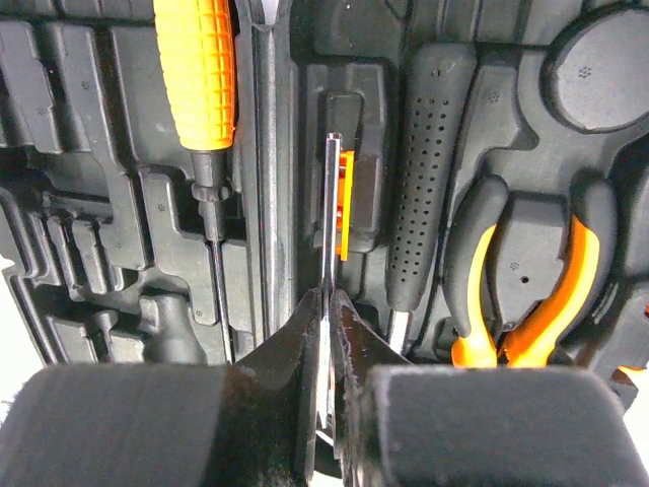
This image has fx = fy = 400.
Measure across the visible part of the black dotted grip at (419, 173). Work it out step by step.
Actual span ≈ 10.4 cm
Opposite edges: (390, 307), (447, 45)
Span in the image = sqrt((447 - 390)^2 + (307 - 45)^2) = 268 px
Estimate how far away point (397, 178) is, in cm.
15.4
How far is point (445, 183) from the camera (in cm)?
14.9
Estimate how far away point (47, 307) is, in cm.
22.8
